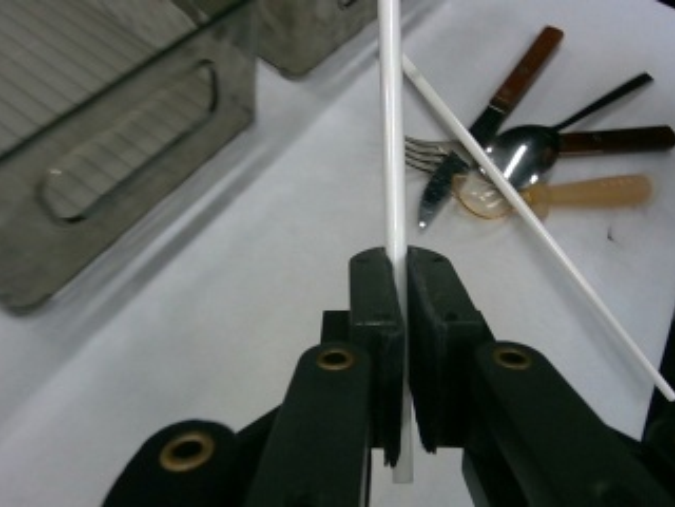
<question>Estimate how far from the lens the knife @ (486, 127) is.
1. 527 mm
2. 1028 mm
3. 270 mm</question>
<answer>3</answer>
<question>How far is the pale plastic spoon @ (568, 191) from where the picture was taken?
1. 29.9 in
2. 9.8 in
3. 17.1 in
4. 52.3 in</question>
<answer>2</answer>
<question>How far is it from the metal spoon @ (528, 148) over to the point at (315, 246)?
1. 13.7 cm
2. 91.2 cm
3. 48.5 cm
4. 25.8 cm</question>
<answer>1</answer>
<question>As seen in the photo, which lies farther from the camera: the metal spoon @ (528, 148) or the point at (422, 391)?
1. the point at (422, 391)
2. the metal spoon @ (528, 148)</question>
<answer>2</answer>
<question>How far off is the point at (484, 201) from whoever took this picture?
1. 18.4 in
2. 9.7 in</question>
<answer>2</answer>
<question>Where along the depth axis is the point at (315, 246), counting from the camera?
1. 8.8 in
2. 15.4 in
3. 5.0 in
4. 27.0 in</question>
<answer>1</answer>
